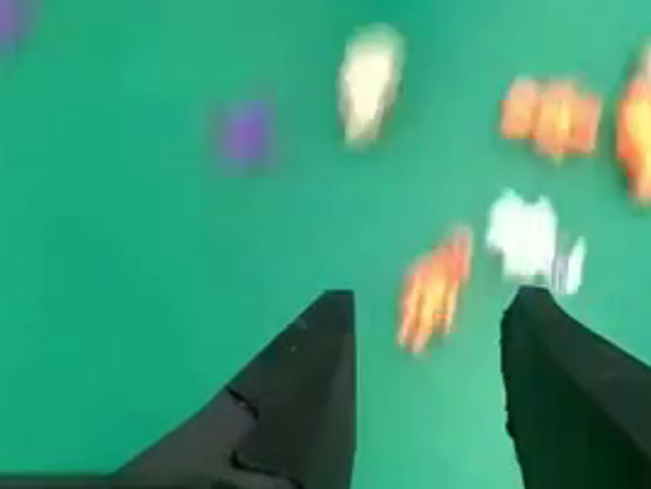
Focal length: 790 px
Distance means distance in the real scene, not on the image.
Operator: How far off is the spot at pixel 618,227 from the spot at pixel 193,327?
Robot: Approx. 15.8 cm
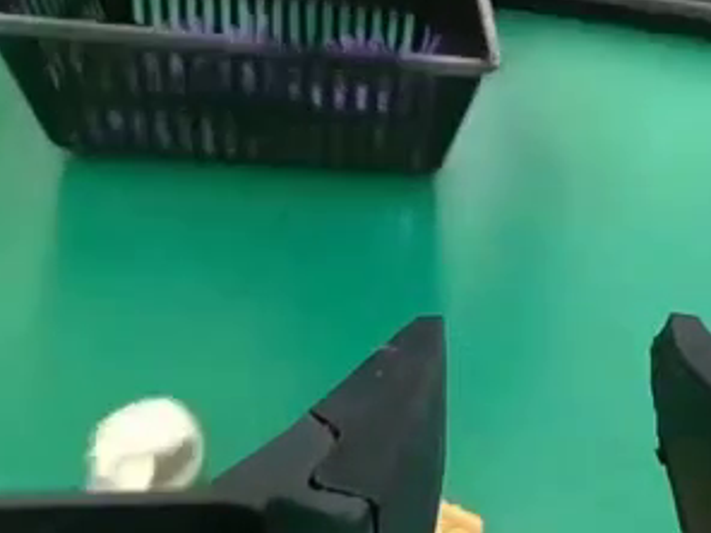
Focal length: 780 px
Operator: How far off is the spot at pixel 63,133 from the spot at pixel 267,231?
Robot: Approx. 7.7 cm
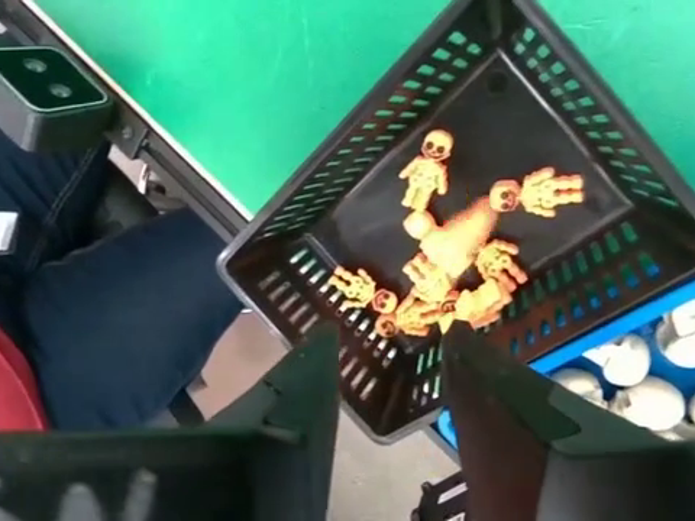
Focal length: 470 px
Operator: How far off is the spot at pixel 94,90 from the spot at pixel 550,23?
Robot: Approx. 23.1 cm
